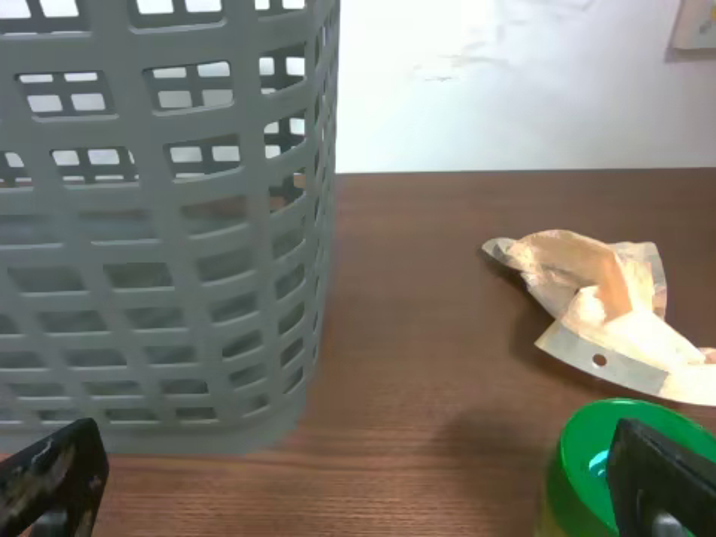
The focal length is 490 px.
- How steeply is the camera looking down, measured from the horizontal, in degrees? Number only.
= 34
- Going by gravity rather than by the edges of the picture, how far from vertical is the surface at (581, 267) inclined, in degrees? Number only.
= 23
